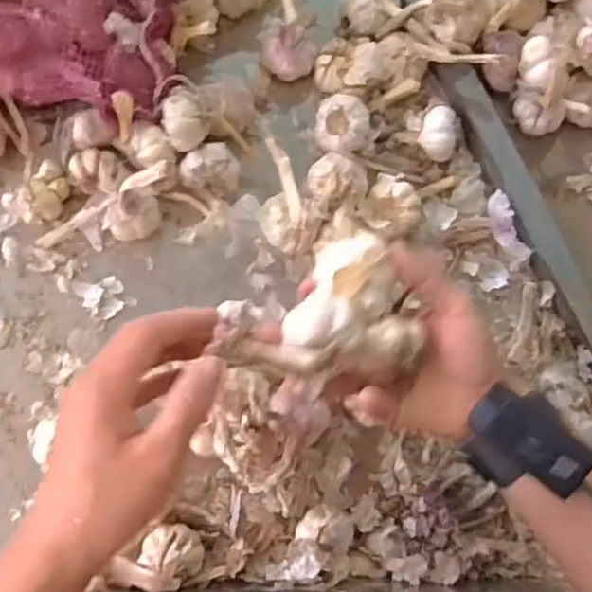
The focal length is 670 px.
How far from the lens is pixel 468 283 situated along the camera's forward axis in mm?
532

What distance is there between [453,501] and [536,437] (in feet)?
0.581

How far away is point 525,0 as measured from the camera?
52.5 centimetres

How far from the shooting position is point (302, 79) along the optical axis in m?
0.548

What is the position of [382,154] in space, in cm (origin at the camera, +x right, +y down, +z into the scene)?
(6.9, -11.0, 53.6)

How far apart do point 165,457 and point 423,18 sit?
1.284 feet

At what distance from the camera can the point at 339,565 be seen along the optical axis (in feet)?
1.555

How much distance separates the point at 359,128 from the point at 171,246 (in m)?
0.169

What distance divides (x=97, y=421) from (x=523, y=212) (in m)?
0.368

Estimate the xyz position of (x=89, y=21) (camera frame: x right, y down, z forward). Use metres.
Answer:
(-0.134, -0.177, 0.453)

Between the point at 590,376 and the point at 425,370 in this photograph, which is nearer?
the point at 425,370

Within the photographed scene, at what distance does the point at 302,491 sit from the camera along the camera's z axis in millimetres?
501

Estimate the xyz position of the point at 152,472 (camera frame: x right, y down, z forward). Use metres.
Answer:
(-0.063, 0.079, 0.293)

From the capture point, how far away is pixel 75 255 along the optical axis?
0.504 m

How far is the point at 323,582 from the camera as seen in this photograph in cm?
47.4

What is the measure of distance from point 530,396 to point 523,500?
0.062 metres

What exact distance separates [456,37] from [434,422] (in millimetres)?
295

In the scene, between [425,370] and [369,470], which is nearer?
[425,370]

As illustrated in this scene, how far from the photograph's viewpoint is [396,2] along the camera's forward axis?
528 millimetres

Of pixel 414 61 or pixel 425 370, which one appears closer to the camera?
pixel 425 370

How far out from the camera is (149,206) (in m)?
0.491
